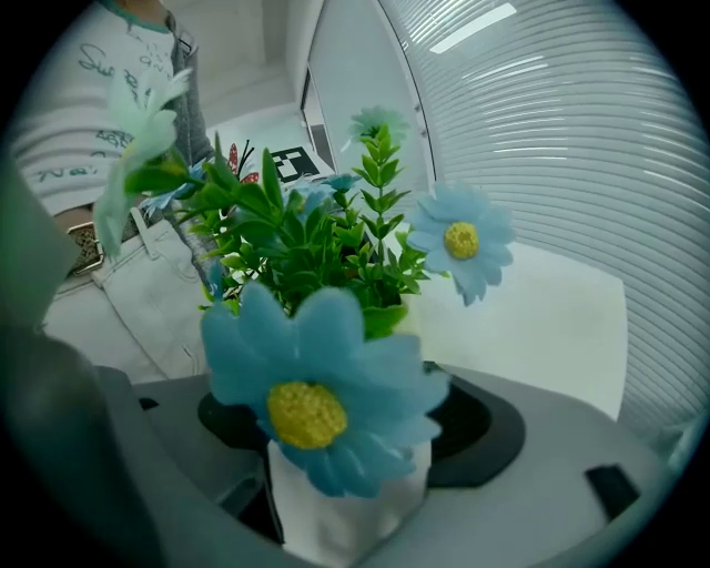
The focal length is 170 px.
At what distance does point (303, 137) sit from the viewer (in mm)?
1861

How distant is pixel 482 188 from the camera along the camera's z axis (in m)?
0.397

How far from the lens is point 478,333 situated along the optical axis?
0.146 metres

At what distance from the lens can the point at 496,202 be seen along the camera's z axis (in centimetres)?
37.4

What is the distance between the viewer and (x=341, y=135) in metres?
1.032

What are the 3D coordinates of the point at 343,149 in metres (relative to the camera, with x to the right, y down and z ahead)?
(-0.095, -1.008, 1.097)

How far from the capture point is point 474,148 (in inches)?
13.91

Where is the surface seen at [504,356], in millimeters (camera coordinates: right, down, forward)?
(134, 69, 115)

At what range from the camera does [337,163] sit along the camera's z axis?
129.5 centimetres

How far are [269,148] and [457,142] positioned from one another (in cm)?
247.4

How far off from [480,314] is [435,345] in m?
0.071

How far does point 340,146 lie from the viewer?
3.695 ft

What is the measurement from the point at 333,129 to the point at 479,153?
125.5 cm

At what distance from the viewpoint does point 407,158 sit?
0.610 meters

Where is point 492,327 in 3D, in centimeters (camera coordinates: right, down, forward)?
(14.4, 5.0, 14.5)
